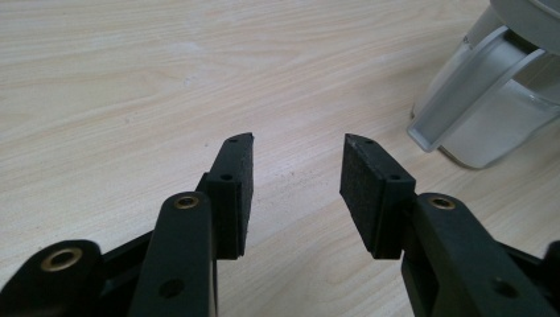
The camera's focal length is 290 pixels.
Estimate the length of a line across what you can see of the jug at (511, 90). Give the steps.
Real size ≈ 6.7 cm
Endpoints: (457, 49), (552, 120)
Size in the image = √((552 - 457)² + (120 - 49)²) = 119 px
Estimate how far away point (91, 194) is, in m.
0.151
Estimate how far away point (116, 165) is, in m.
0.163
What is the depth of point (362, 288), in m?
0.148
